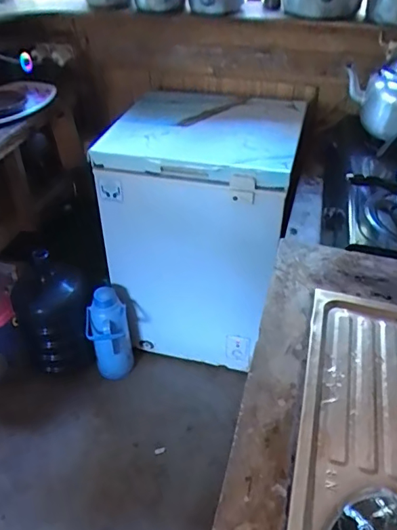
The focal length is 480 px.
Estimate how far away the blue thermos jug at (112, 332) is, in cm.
172.9
